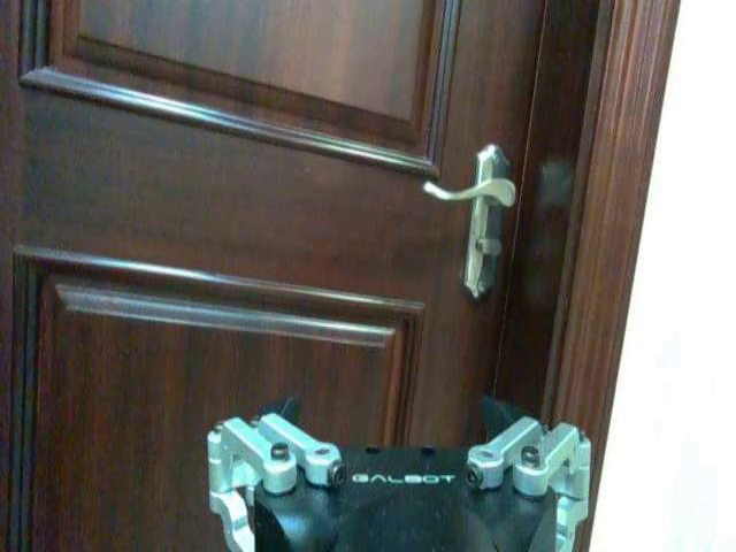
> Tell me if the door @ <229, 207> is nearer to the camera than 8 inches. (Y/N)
N
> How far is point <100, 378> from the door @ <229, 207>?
~8.0 inches
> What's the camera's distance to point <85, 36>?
~14.6 inches
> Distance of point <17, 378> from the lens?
~15.4 inches
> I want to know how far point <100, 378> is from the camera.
~16.1 inches
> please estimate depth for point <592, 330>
~15.6 inches
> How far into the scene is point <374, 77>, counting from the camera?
~17.2 inches
